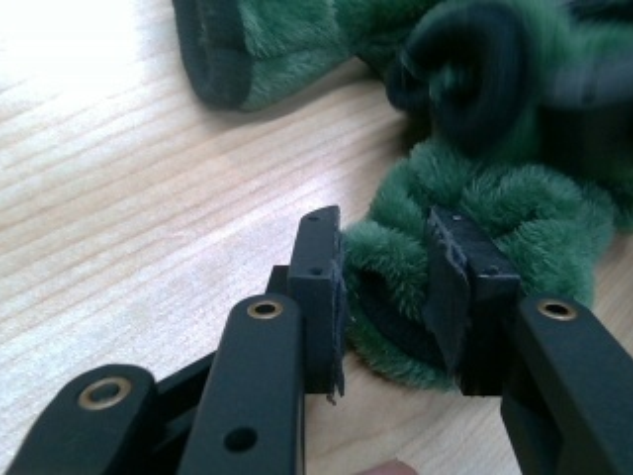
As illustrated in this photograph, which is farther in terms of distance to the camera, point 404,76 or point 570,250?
point 404,76

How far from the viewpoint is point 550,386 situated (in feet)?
0.178

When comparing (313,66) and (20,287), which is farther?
(313,66)

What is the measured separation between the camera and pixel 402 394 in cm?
10.2

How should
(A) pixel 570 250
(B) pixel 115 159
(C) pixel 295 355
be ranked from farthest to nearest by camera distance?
(B) pixel 115 159, (A) pixel 570 250, (C) pixel 295 355

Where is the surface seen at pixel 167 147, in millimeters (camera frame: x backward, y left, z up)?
(-121, 41, 25)

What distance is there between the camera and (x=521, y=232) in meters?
0.088

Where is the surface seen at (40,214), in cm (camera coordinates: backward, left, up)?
(-10.5, 6.5, 0.5)

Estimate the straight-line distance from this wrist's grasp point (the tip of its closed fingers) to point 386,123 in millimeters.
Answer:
56

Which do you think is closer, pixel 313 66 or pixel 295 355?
pixel 295 355

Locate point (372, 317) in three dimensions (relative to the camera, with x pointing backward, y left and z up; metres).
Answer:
(-0.095, -0.013, -0.018)

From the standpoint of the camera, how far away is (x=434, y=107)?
112mm

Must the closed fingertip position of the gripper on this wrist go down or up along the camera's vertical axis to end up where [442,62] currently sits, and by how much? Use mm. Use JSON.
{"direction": "up", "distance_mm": 53}

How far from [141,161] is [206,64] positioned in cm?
3.4

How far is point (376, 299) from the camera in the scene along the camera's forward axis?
0.304ft

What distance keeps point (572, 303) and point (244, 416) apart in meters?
0.053

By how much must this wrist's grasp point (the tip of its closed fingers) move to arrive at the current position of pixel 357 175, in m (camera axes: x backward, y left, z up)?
(-0.018, 0.004, 0.027)

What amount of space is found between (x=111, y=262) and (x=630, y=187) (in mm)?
134

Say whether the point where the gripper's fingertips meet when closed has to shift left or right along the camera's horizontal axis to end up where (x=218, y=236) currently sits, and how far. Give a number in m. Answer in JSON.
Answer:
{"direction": "left", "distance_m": 0.041}

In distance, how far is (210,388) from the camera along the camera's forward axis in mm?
56

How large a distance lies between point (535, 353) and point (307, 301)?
36mm

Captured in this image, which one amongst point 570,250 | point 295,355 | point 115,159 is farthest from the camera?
point 115,159

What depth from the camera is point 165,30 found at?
143mm

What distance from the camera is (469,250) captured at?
0.076m

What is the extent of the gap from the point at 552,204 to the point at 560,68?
30 millimetres

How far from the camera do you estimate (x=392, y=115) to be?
5.79 inches

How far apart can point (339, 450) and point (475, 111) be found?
84 millimetres
